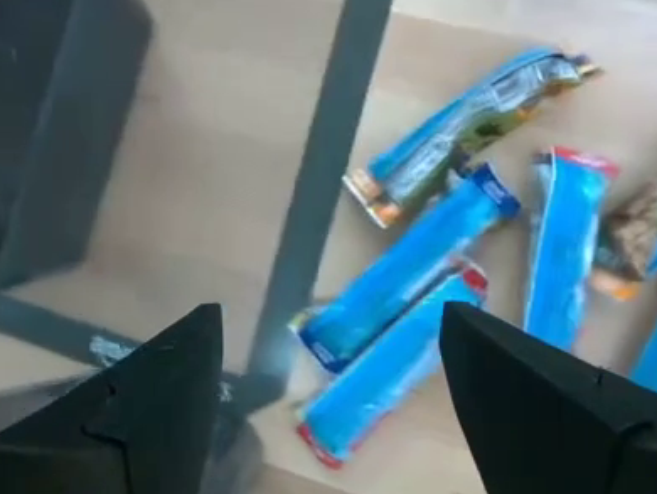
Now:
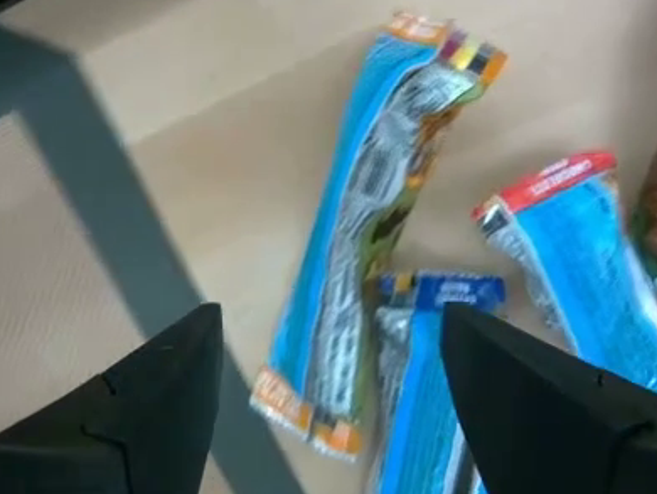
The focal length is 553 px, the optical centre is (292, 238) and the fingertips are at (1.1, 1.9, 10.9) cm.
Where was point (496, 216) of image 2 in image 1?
[546, 155]
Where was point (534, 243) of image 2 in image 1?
[555, 182]
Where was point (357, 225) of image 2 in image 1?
[480, 108]
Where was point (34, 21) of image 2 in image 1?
out of view
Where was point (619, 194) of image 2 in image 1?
[608, 190]
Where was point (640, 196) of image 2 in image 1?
[619, 204]
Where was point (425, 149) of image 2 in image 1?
[538, 99]
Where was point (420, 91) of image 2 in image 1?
[555, 65]
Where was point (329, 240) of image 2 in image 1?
[461, 105]
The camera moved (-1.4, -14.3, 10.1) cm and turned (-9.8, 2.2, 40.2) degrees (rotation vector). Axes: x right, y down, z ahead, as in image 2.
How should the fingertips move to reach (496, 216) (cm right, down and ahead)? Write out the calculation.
In image 1: (546, 155)
Lens distortion: small
Corrected for the turn = (546, 155) rotated by (9.8, -2.2, -40.2) degrees = (387, -84)
Parallax in y = -84 − 216 = -300 px
Pixels from centre = -84 − 238 = -322 px
Depth = (focal length × move down − pixels from centre × move ahead) ÷ parallax = (553 × (-14.3) − (-322) × 10.1) ÷ (-300) = (-7907.9 − (-3252.2)) ÷ (-300) = -4655.7 ÷ (-300) = 15.5 cm
Right of the camera = (x − centre x) × depth ÷ focal length = (496 − 292) × 15.5 ÷ 553 = 5.7 cm
Down from the camera = (y − centre y) × depth ÷ focal length = (216 − 238) × 15.5 ÷ 553 = -0.6 cm
From the fingertips = (right, down, depth) − fingertips = (5.7, -0.6, 15.5) − (1.1, 1.9, 10.9) = (4.6, -2.5, 4.6) cm
Would the fingertips close on that exact spot? no
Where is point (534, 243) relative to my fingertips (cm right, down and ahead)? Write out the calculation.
In image 1: (555, 182)
Lens distortion: small
Corrected for the turn = (555, 182) rotated by (9.8, -2.2, -40.2) degrees = (411, -66)
Parallax in y = -66 − 243 = -309 px
Pixels from centre = -66 − 238 = -304 px
Depth = (focal length × move down − pixels from centre × move ahead) ÷ parallax = (553 × (-14.3) − (-304) × 10.1) ÷ (-309) = (-7907.9 − (-3070.4)) ÷ (-309) = -4837.5 ÷ (-309) = 15.7 cm
Right of the camera = (x − centre x) × depth ÷ focal length = (534 − 292) × 15.7 ÷ 553 = 6.9 cm
Down from the camera = (y − centre y) × depth ÷ focal length = (243 − 238) × 15.7 ÷ 553 = 0.1 cm
From the fingertips = (right, down, depth) − fingertips = (6.9, 0.1, 15.7) − (1.1, 1.9, 10.9) = (5.8, -1.8, 4.8) cm
Would the fingertips close on that exact spot? no
